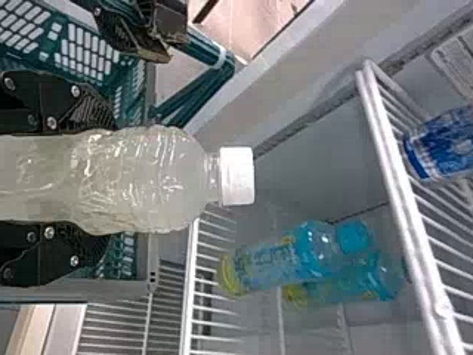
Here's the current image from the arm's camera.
The physical length of the white cap at (235, 156) comes to roughly 29mm.
A gripper closing on the white cap at (235, 156) needs an opening of about 17mm.
From the lens, the white cap at (235, 156) is about 163mm away.
